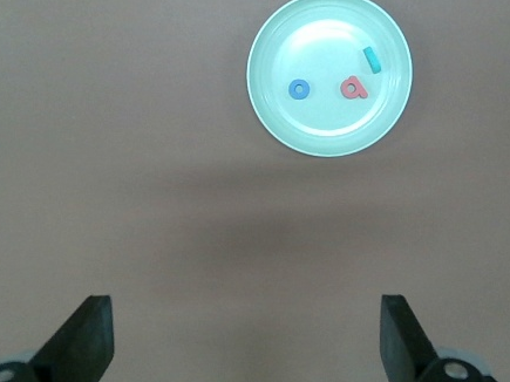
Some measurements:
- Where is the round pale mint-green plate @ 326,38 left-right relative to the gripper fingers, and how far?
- right by 0.070 m
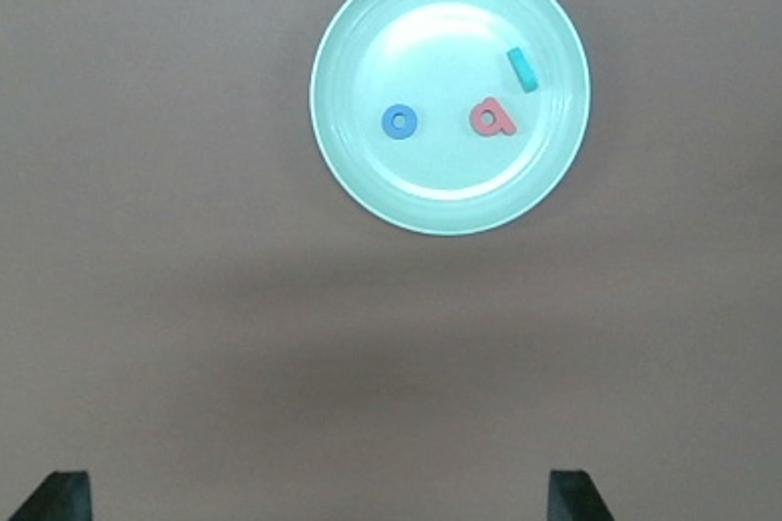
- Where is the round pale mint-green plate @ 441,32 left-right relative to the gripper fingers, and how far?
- right by 0.060 m
